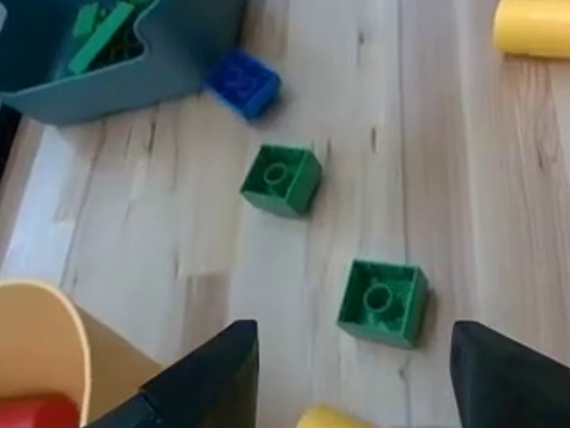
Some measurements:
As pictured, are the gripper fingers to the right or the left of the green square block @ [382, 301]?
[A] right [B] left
[B] left

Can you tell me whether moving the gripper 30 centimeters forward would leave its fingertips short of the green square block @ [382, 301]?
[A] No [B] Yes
[A] No

